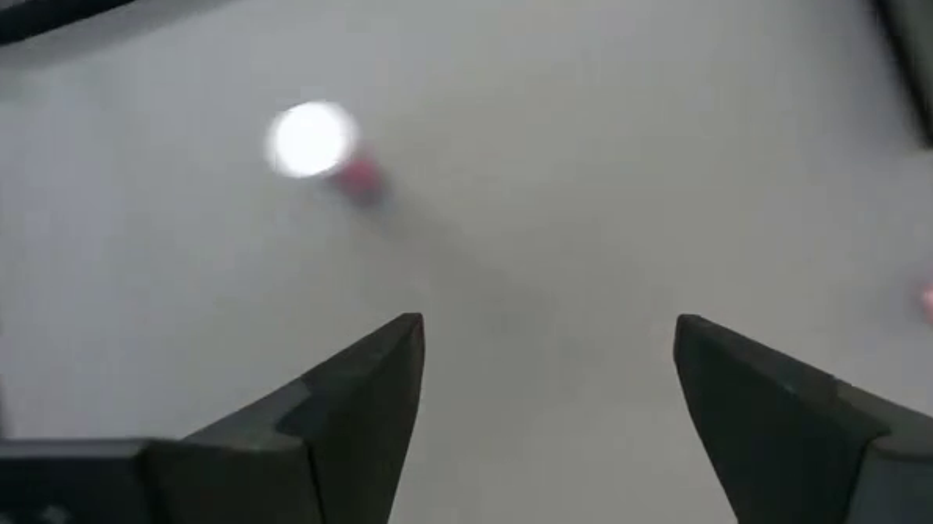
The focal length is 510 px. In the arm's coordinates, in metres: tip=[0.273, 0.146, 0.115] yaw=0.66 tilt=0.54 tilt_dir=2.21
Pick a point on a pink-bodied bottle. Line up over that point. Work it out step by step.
Pink-bodied bottle: at (321, 146)
Where the gripper would land: (527, 341)
Gap right in the image ≈ -0.070 m
Gap up in the image ≈ 0.063 m
Image right, in the arm's axes = (cos(yaw), sin(yaw)) = (cos(0.66), sin(0.66)) = (0.790, 0.613)
Image up, in the arm's axes = (-sin(yaw), cos(yaw)) = (-0.613, 0.790)
Move = gap right * image right + gap up * image up = -0.070 * (0.790, 0.613) + 0.063 * (-0.613, 0.790) = (-0.094, 0.007) m
Target = tip + move = (0.273, 0.146) + (-0.094, 0.007) = (0.179, 0.153) m
Distance to move = sqrt((-0.094)^2 + 0.007^2) = 0.094 m
Already lined up (within 0.02 m)? 0.094 >= 0.02, so no
